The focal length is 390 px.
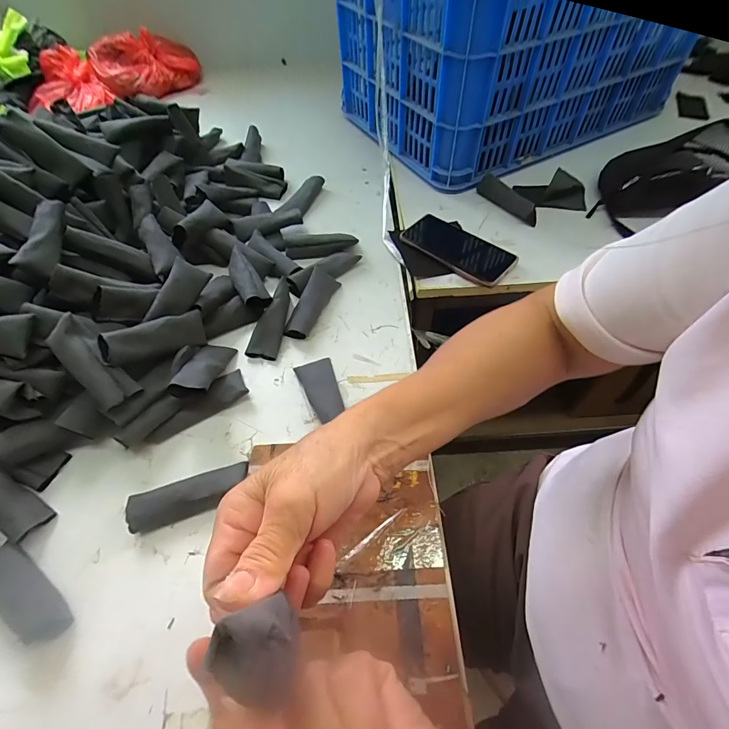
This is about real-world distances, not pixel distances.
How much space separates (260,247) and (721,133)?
27.85 inches

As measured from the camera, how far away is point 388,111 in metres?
0.659

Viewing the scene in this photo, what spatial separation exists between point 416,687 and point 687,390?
0.894 feet

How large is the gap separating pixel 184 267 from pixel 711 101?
111.2 centimetres

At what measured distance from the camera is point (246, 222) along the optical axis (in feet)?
1.920

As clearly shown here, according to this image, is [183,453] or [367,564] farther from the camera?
[183,453]

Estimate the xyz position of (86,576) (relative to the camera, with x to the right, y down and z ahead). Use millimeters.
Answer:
(-244, 185, 351)

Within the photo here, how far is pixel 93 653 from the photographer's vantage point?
0.323 meters

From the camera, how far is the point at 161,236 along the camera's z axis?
1.769ft

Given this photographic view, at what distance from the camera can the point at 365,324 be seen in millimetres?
503

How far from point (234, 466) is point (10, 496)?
202 mm

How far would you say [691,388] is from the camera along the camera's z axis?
20.4 cm

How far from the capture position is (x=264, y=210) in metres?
0.632

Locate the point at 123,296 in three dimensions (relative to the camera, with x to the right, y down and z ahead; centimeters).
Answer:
(-25.8, -7.4, 41.6)

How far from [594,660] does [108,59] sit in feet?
4.347

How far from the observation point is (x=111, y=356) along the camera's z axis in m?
0.384

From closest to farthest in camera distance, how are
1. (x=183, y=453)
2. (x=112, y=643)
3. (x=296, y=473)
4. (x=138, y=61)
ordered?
1. (x=296, y=473)
2. (x=112, y=643)
3. (x=183, y=453)
4. (x=138, y=61)

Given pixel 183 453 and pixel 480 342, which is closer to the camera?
pixel 480 342

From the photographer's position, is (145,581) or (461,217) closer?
(145,581)

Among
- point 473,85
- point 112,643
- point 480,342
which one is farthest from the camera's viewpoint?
point 473,85

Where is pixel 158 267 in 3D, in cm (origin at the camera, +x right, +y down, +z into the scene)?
(-27.3, -13.0, 51.4)

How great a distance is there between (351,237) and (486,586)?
465 millimetres

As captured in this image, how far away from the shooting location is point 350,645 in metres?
0.304
